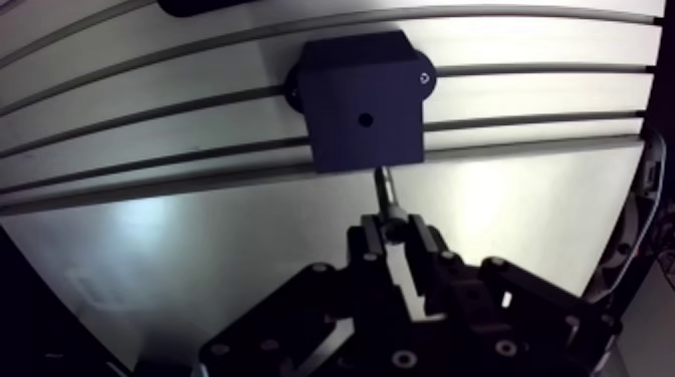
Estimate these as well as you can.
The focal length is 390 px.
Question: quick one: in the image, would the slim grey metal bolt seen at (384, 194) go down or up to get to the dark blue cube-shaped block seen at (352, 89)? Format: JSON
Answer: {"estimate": "up"}

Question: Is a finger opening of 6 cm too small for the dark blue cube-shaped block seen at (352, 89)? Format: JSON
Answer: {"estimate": true}

